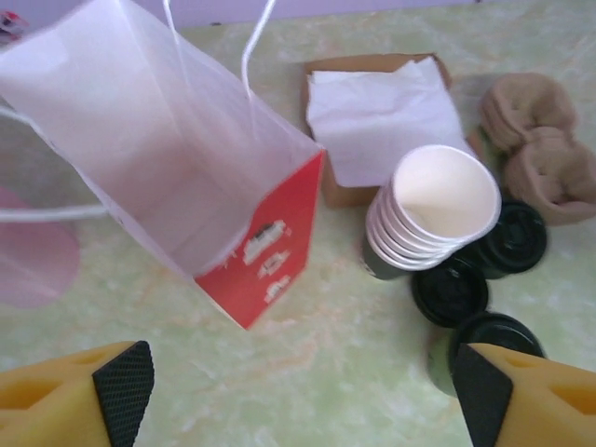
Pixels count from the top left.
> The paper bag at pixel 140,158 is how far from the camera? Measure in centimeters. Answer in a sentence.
Along the camera's viewing axis, the paper bag at pixel 140,158 is 40.7cm out.
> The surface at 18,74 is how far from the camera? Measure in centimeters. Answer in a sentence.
Along the camera's viewing axis, the surface at 18,74 is 25.8cm out.
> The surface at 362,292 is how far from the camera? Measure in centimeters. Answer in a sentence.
Along the camera's viewing axis, the surface at 362,292 is 45.7cm out.
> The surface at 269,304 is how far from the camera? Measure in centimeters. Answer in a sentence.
Along the camera's viewing axis, the surface at 269,304 is 43.0cm out.
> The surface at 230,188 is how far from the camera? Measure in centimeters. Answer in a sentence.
Along the camera's viewing axis, the surface at 230,188 is 46.1cm out.
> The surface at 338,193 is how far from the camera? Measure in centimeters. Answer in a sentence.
Along the camera's viewing axis, the surface at 338,193 is 46.2cm out.
